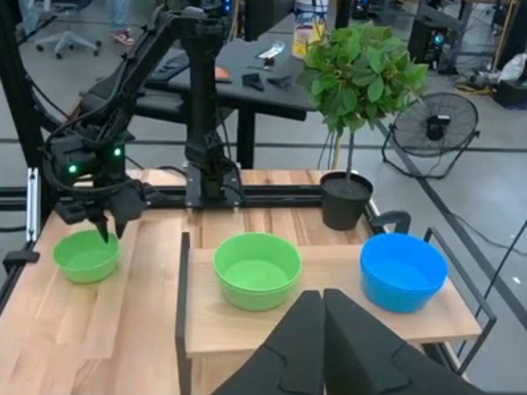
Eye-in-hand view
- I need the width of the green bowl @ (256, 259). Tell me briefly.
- The real width of the green bowl @ (256, 259) is roughly 114 mm.
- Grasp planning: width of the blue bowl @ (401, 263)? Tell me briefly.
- To fit around the blue bowl @ (401, 263), the fingers should spread 115 mm.
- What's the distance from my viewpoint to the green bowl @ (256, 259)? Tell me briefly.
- The estimated depth of the green bowl @ (256, 259) from the camera is 632 mm.
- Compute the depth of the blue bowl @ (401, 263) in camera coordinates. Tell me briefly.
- The depth of the blue bowl @ (401, 263) is 631 mm.
